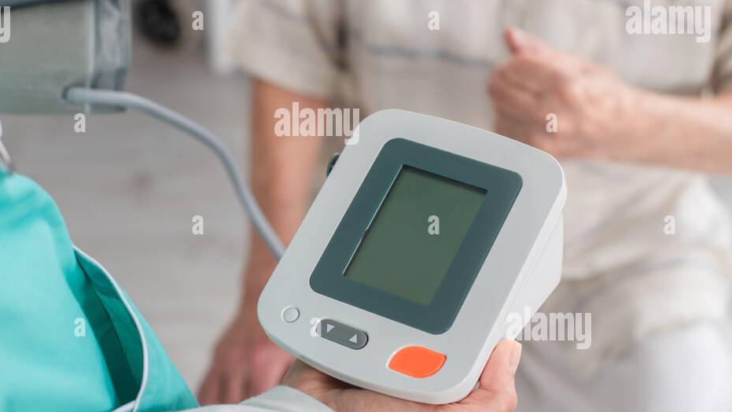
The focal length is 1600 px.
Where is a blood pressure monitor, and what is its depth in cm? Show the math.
Pixel: (417, 257)
Edge pixels: (303, 358), (537, 150)
Size in the image = sqrt((537 - 303)^2 + (358 - 150)^2) = 313 px
Actual size: about 18.0 cm
Depth = focal length * actual size / size in the image = 1600 * 18.0 / 313 = 92.0 cm
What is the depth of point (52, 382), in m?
0.879
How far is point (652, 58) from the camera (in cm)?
147.9
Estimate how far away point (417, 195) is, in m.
0.936
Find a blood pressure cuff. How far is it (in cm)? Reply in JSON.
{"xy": [45, 12], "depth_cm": 99.0}
